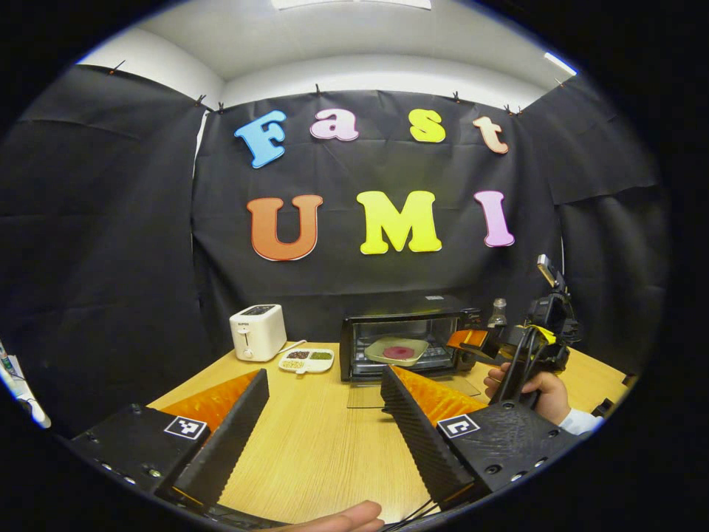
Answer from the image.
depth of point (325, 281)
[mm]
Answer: 956 mm
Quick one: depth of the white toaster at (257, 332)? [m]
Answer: 0.626 m
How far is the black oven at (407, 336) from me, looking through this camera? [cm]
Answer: 70.3 cm
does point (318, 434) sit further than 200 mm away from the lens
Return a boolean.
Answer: true
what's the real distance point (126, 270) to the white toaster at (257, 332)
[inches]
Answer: 21.9 in
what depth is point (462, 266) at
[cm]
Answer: 98.0 cm
